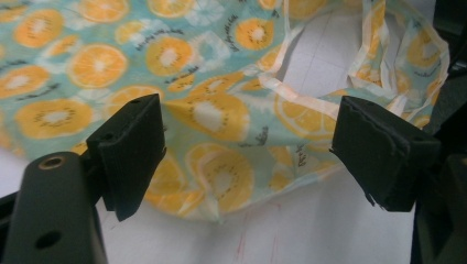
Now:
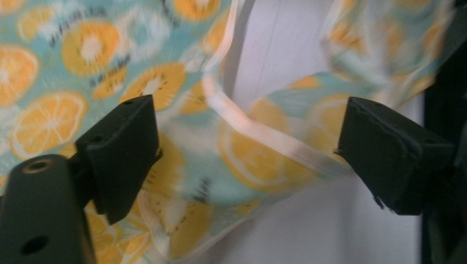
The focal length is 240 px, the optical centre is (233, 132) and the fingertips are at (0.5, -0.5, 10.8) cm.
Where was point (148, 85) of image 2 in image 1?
[212, 83]
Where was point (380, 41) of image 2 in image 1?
[394, 84]
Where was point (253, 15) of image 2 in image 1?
[296, 53]
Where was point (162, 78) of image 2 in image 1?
[224, 79]
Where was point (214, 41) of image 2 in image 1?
[266, 64]
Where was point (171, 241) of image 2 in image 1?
[218, 203]
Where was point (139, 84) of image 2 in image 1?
[205, 84]
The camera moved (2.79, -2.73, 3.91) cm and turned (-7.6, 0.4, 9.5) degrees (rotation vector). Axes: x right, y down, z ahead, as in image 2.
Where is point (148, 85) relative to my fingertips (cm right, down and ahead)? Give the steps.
Same point in image 1: (212, 83)
Lens distortion: small
With the camera's turn undone = (212, 83) rotated by (7.6, -0.4, -9.5) degrees = (199, 53)
Shift in x = 199 - 148 = 51 px
Pixels from centre = 199 - 233 = -34 px
Depth = (focal length × move right - pixels from centre × move ahead) / shift = (240 × 2.79 - (-34) × 3.91) / 51 = (669.6 - (-132.94)) / 51 = 802.54 / 51 = 15.7 cm
Right of the camera = (x - centre x) × depth / focal length = (148 - 233) × 15.7 / 240 = -5.6 cm
Down from the camera = (y - centre y) × depth / focal length = (85 - 132) × 15.7 / 240 = -3.1 cm
Offset = (right, down, depth) - fingertips = (-5.6, -3.1, 15.7) - (0.5, -0.5, 10.8) = (-6.1, -2.6, 4.9) cm
Between the fingers? no
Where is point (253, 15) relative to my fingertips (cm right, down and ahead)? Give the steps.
Same point in image 1: (296, 53)
Lens distortion: small
With the camera's turn undone = (296, 53) rotated by (7.6, -0.4, -9.5) degrees = (280, 6)
Shift in x = 280 - 253 = 27 px
Pixels from centre = 280 - 233 = 47 px
Depth = (focal length × move right - pixels from centre × move ahead) / shift = (240 × 2.79 - 47 × 3.91) / 27 = (669.6 - 183.77) / 27 = 485.83 / 27 = 18.0 cm
Right of the camera = (x - centre x) × depth / focal length = (253 - 233) × 18.0 / 240 = 1.5 cm
Down from the camera = (y - centre y) × depth / focal length = (15 - 132) × 18.0 / 240 = -8.8 cm
Offset = (right, down, depth) - fingertips = (1.5, -8.8, 18.0) - (0.5, -0.5, 10.8) = (1.0, -8.3, 7.2) cm
Between the fingers? no
